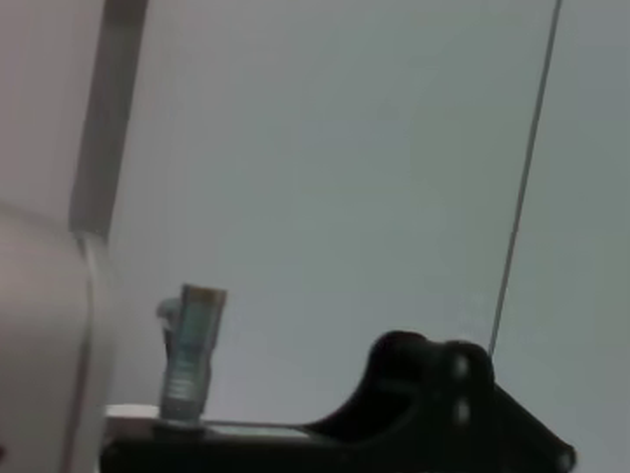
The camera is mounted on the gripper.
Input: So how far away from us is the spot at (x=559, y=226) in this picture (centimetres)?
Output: 55.7 centimetres
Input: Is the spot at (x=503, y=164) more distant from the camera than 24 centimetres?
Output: yes
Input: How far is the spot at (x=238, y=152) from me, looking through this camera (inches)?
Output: 30.6 inches
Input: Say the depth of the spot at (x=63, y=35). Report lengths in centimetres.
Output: 82.4 centimetres
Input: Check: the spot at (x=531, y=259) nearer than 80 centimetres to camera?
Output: yes
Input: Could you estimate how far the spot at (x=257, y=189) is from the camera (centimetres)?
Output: 76.0 centimetres
